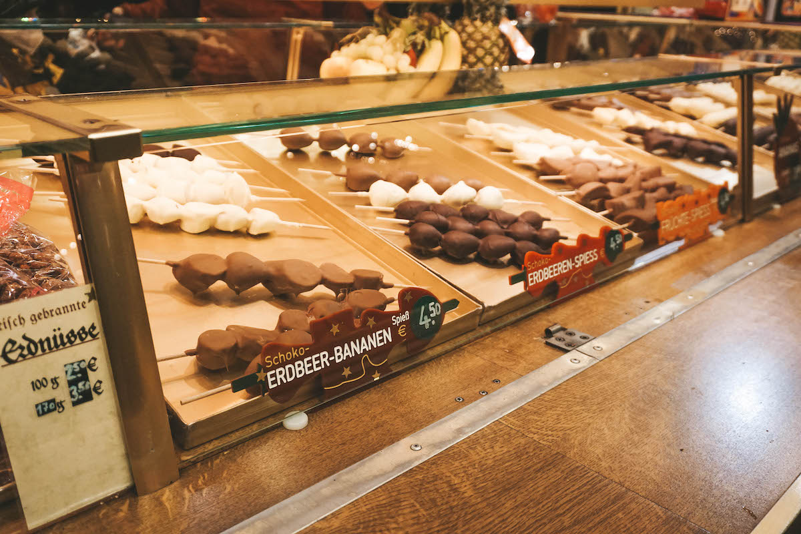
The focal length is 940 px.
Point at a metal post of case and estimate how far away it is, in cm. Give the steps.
Pixel: (123, 316)
Edges: (84, 159), (161, 486)
Size in the image = √((161 - 84)² + (486 - 159)²) = 336 px
True size ≈ 28.1 cm
Distance from the camera = focal length · true size / size in the image = 940 · 28.1 / 336 = 78.6 cm
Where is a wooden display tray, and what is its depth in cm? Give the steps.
Pixel: (455, 168)
Edges: (256, 139), (618, 270)
Size in the image = √((618 - 256)² + (270 - 139)²) = 385 px
True size ≈ 50.1 cm
Distance from the camera = focal length · true size / size in the image = 940 · 50.1 / 385 = 122.3 cm
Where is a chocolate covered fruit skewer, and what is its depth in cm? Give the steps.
Pixel: (267, 274)
Edges: (139, 259), (399, 286)
Size in the image = √((399 - 139)² + (286 - 259)²) = 261 px
True size ≈ 27.2 cm
Distance from the camera = focal length · true size / size in the image = 940 · 27.2 / 261 = 98.0 cm
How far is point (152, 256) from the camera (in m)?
1.000
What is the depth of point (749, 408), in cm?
99.2
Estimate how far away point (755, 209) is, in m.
1.581
